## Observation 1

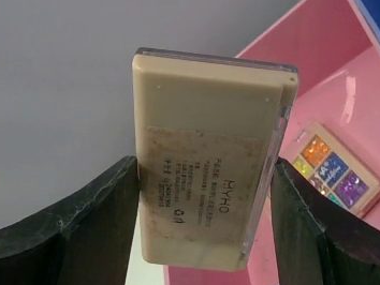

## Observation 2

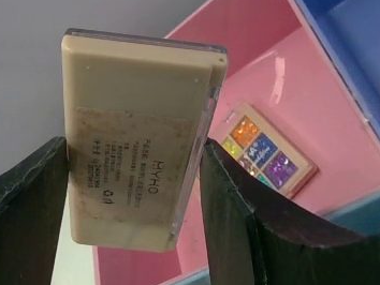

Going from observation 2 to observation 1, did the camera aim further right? No
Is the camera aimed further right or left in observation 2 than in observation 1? Right
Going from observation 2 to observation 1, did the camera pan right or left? Left
